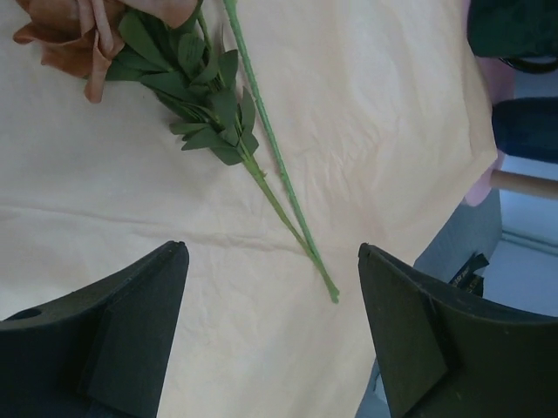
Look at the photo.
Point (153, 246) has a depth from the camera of 8.2 inches.
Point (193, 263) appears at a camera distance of 9.1 inches.
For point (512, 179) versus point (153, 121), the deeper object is point (512, 179).
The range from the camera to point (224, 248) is 9.7 inches.
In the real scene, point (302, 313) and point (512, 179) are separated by 16.5 inches, point to point.
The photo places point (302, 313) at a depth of 13.2 inches.
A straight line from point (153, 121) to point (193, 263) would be 3.8 inches long.
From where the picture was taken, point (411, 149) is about 13.8 inches away.
